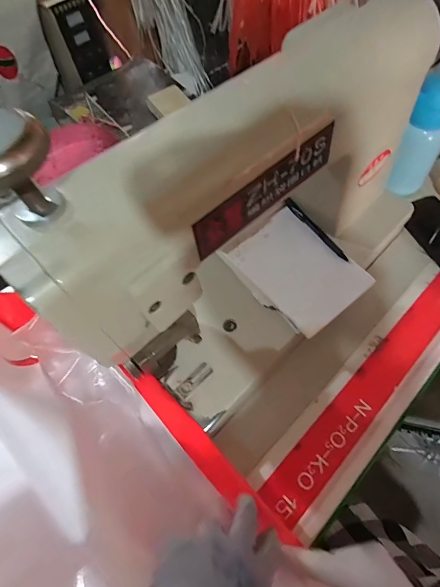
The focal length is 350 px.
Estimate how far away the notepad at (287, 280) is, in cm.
47.4
